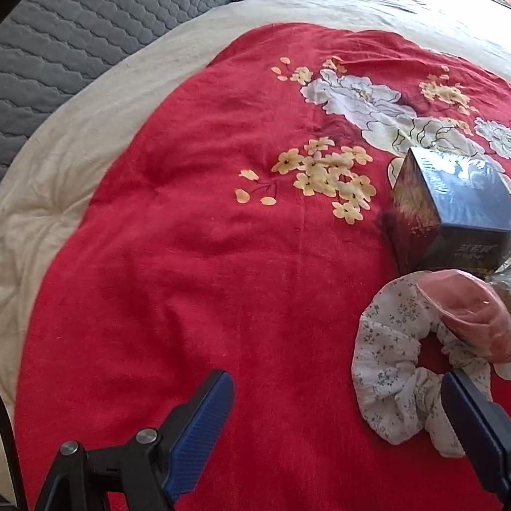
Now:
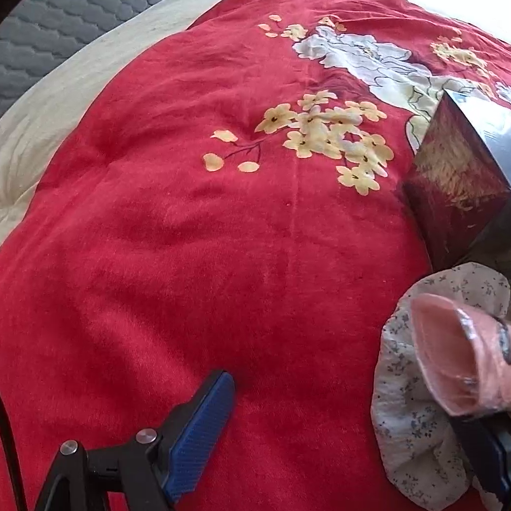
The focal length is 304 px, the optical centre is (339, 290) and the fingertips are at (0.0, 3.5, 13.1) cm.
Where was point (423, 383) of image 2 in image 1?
[390, 350]
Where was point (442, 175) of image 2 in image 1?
[406, 210]
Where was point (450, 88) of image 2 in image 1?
[429, 130]
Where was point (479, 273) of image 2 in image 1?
[427, 278]
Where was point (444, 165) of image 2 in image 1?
[407, 203]
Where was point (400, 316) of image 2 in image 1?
[373, 306]
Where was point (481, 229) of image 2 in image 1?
[426, 249]
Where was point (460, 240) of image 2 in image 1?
[415, 256]
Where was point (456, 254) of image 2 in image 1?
[413, 265]
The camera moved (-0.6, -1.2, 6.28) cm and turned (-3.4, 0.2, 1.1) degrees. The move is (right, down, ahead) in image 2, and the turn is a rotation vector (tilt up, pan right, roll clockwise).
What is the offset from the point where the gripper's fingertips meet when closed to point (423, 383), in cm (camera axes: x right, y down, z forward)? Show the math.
Match in image 1: (390, 350)
Lens distortion: too large to triangulate
Depth by eye: about 10.7 cm
Right of the camera: about 3.1 cm
Down from the camera: about 3.5 cm
From the fingertips = (right, down, depth) - fingertips = (3.1, 3.5, 10.7) - (0.0, 3.5, 13.1) = (3.1, 0.0, -2.4) cm
Would closing now pinch that exact spot? maybe
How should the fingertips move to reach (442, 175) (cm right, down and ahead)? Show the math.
Match in image 1: (406, 210)
Lens distortion: too large to triangulate
Depth by eye: about 13.4 cm
Right of the camera: about 5.0 cm
Down from the camera: about -5.6 cm
From the fingertips = (right, down, depth) - fingertips = (5.0, -5.6, 13.4) - (0.0, 3.5, 13.1) = (5.0, -9.1, 0.3) cm
Would closing now pinch that exact spot? no
